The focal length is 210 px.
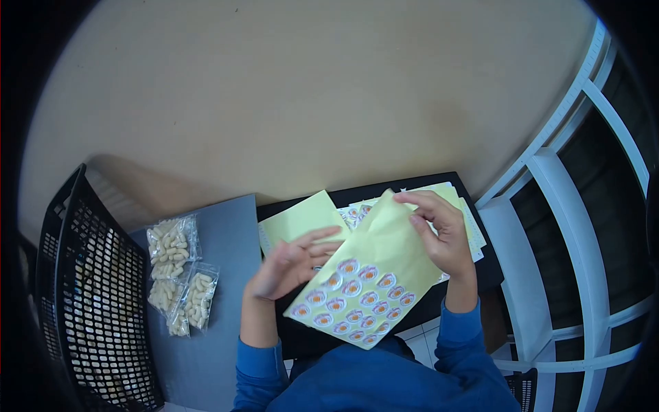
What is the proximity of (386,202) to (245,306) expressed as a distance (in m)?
0.226

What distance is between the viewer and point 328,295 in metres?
0.259

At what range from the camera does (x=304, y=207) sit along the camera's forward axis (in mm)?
532

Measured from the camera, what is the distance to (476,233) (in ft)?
1.753

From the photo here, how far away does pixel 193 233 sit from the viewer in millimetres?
391

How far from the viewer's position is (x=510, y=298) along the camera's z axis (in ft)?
2.349

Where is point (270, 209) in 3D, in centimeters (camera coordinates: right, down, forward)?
(-18.5, -2.0, 53.2)

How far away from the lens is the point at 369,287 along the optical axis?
271 mm

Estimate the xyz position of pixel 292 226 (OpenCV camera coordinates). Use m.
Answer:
(-0.118, 0.025, 0.507)

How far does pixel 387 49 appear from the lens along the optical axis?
51.4cm

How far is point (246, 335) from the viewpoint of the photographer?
243mm

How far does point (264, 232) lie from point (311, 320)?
0.306 meters

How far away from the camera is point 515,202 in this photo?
2.927ft

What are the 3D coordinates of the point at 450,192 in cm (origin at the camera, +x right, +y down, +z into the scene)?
(32.6, -7.2, 56.9)

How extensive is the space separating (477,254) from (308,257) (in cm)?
49.1

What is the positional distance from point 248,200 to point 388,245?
35.4 cm
